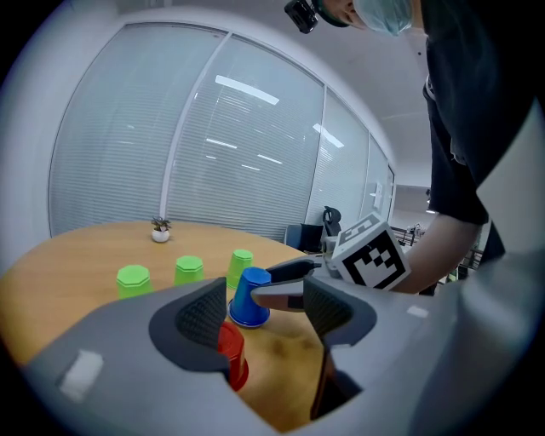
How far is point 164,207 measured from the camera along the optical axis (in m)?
0.636

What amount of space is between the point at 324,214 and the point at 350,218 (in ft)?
2.090

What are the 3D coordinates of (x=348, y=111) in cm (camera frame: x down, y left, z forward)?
(-139.7, -104.2, 125.4)

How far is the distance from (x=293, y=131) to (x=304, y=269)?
1088mm

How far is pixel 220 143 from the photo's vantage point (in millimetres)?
729

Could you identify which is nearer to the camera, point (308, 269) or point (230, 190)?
point (308, 269)

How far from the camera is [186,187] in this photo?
2.276 feet

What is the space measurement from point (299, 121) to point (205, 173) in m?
0.881

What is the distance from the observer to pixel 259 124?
81.0cm

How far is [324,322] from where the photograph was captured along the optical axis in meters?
0.066

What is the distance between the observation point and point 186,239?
468 mm

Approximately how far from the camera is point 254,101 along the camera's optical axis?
0.753m

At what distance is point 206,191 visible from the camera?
2.461 feet

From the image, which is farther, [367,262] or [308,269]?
[308,269]

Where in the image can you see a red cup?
(234, 353)

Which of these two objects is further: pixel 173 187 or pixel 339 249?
pixel 173 187

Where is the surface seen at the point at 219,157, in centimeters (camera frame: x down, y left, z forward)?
(-38.0, 32.0, 74.5)

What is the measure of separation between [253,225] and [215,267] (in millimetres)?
608
